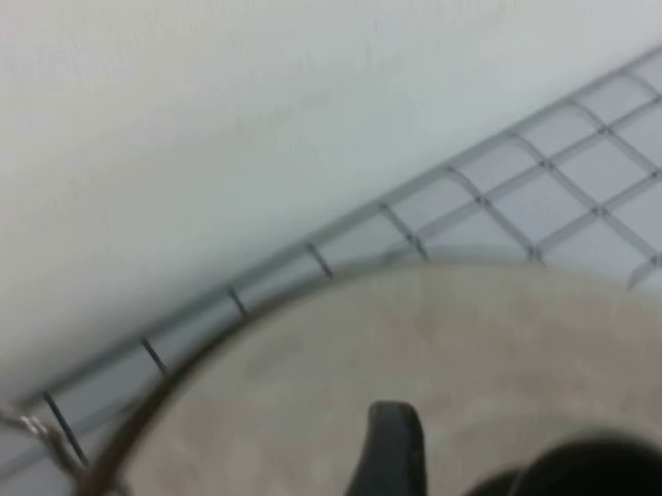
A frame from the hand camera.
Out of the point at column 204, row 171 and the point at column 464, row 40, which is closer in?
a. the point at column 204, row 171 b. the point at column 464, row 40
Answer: a
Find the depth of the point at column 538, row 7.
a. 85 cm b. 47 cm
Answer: b
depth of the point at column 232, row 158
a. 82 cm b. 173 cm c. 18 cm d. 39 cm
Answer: d
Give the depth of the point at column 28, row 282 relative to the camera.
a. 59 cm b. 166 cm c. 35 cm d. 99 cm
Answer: c
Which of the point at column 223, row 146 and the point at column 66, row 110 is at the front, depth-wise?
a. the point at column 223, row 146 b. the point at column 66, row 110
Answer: b
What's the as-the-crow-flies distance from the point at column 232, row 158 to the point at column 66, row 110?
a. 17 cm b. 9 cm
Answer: b
